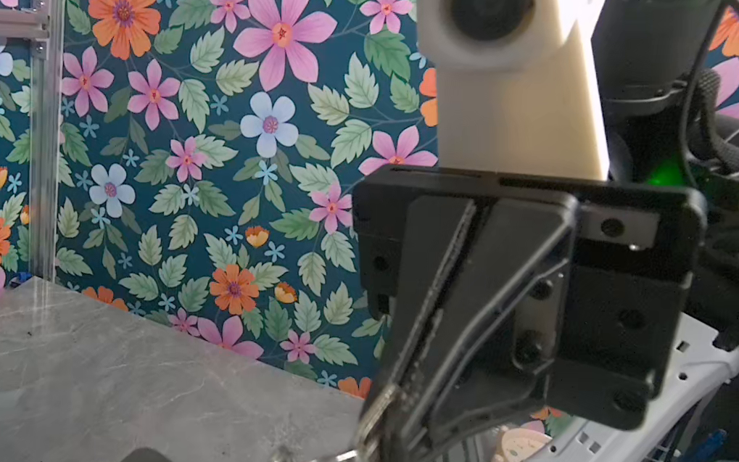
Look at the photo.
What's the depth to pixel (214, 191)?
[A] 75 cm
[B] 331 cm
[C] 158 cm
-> A
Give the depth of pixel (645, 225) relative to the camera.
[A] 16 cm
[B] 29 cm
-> A
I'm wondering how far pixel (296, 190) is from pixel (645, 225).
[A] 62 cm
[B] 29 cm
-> A
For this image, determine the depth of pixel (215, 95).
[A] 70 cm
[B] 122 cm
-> A
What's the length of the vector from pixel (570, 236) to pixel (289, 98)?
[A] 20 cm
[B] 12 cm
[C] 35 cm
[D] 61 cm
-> D
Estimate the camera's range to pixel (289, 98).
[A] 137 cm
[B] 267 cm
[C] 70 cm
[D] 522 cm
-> C
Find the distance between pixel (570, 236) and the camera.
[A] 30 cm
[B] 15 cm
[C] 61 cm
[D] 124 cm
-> B
